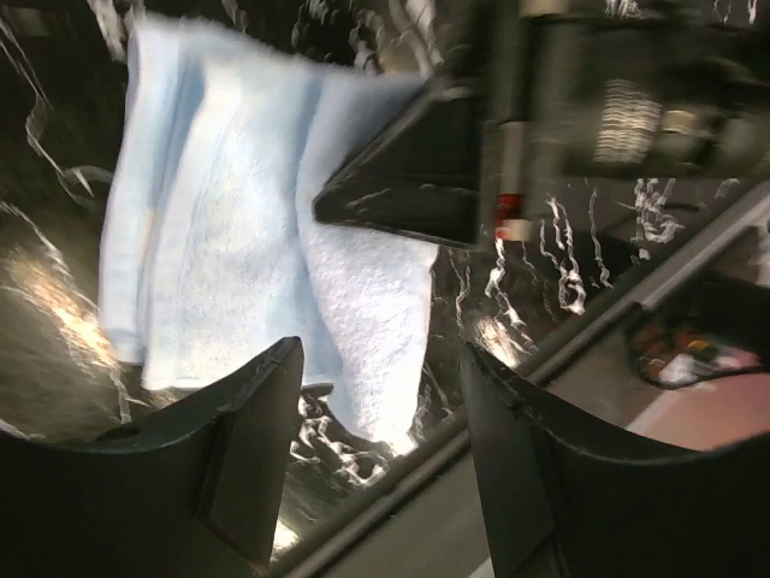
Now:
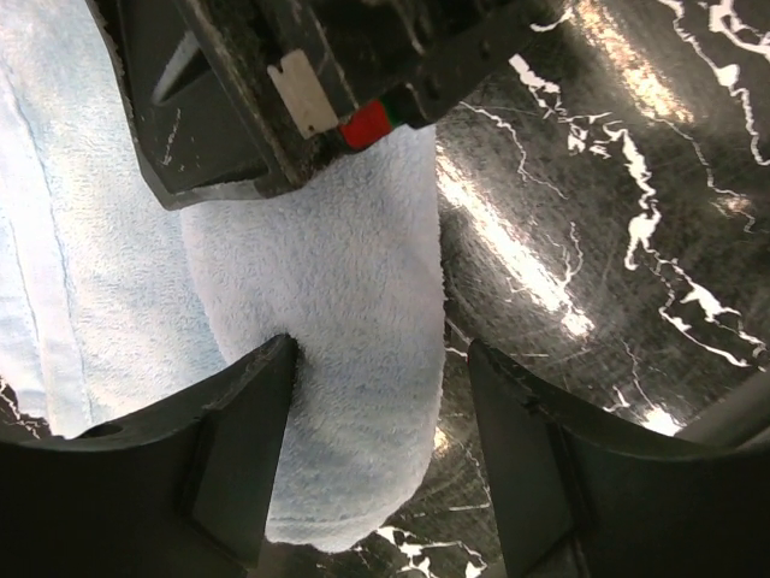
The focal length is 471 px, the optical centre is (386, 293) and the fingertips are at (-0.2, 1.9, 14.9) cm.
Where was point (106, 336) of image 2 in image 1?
[209, 293]
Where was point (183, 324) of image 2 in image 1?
[271, 293]
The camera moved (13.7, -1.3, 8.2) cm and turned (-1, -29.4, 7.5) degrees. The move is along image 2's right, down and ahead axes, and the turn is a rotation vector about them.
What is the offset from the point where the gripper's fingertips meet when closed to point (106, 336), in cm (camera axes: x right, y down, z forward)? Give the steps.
Match in image 1: (209, 293)
Lens distortion: small
Without the rotation = (209, 293) rotated by (1, 29.4, -7.5) degrees = (459, 291)
Shift in x = 459 - 106 = 353 px
Pixels from centre = 459 - 386 = 73 px
Depth = (focal length * move right - pixels from centre * move ahead) / shift = (471 * 13.7 - 73 * 8.2) / 353 = (6452.7 - 598.6) / 353 = 5854.1 / 353 = 16.6 cm
Right of the camera = (x - centre x) * depth / focal length = (106 - 386) * 16.6 / 471 = -9.9 cm
Down from the camera = (y - centre y) * depth / focal length = (336 - 293) * 16.6 / 471 = 1.5 cm
Offset = (right, down, depth) - fingertips = (-9.9, 1.5, 16.6) - (-0.2, 1.9, 14.9) = (-9.7, -0.4, 1.7) cm
Is that point where the fingertips would close? no
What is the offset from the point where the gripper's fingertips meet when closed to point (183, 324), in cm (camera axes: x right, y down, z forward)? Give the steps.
Match in image 1: (271, 293)
Lens distortion: small
Without the rotation = (271, 293) rotated by (1, 29.4, -7.5) degrees = (518, 283)
Shift in x = 518 - 183 = 335 px
Pixels from centre = 518 - 386 = 132 px
Depth = (focal length * move right - pixels from centre * move ahead) / shift = (471 * 13.7 - 132 * 8.2) / 335 = (6452.7 - 1082.4) / 335 = 5370.3 / 335 = 16.0 cm
Right of the camera = (x - centre x) * depth / focal length = (183 - 386) * 16.0 / 471 = -6.9 cm
Down from the camera = (y - centre y) * depth / focal length = (324 - 293) * 16.0 / 471 = 1.1 cm
Offset = (right, down, depth) - fingertips = (-6.9, 1.1, 16.0) - (-0.2, 1.9, 14.9) = (-6.7, -0.8, 1.1) cm
Is that point where the fingertips would close? no
